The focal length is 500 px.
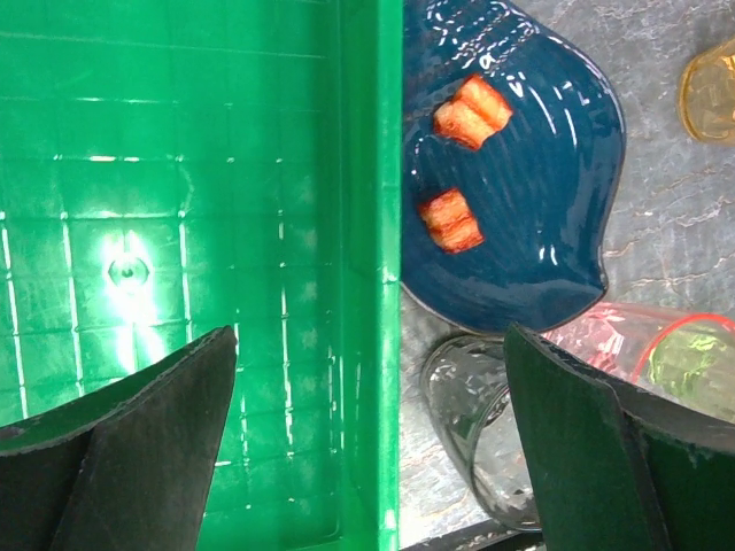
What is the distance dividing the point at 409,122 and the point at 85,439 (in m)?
0.23

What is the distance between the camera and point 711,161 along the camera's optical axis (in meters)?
0.34

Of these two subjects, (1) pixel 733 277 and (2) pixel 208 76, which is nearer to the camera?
(2) pixel 208 76

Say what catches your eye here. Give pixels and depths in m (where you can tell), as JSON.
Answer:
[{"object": "clear cup", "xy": [472, 419]}, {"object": "tray wall", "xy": [381, 230], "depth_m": 0.219}]

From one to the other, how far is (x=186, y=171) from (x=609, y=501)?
231mm

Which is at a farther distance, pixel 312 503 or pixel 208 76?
pixel 312 503

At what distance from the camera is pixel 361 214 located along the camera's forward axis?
0.24 m

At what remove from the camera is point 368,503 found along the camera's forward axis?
25.4cm

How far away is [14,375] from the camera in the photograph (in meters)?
0.24

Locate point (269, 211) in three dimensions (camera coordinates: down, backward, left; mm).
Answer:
(-34, -262, 52)

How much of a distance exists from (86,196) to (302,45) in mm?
131

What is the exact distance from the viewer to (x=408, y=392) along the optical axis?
11.91 inches

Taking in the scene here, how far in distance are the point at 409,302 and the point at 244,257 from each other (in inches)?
3.88

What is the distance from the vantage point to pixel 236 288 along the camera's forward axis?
10.40 inches

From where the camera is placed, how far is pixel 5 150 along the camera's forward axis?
228mm

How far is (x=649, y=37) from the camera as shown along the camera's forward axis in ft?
1.02

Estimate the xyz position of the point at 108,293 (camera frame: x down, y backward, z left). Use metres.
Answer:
(0.009, -0.248, 0.129)

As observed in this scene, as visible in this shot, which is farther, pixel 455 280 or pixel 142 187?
pixel 455 280
